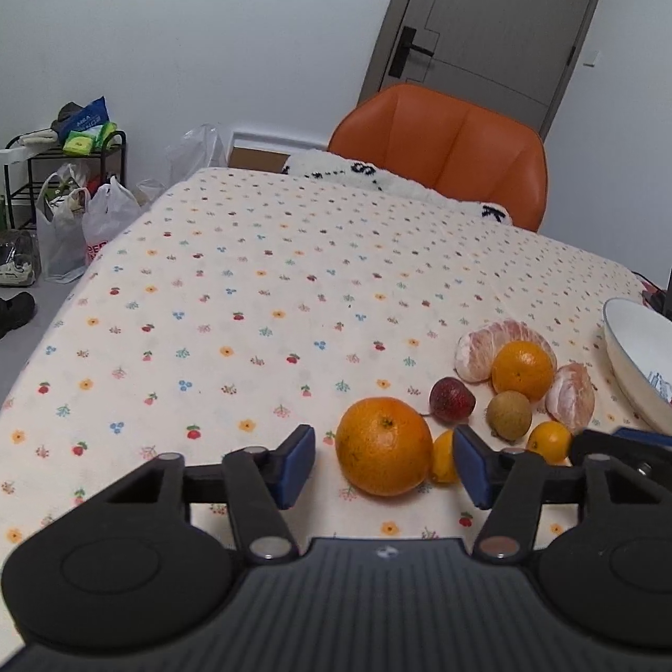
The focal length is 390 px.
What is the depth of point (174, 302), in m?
0.216
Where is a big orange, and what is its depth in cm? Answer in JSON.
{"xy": [382, 438], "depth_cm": 14.8}
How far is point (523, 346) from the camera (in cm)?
22.6
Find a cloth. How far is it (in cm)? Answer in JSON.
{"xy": [312, 163], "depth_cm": 71.2}
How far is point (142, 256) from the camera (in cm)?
24.0
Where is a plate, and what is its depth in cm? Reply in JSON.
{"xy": [656, 362], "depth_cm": 33.5}
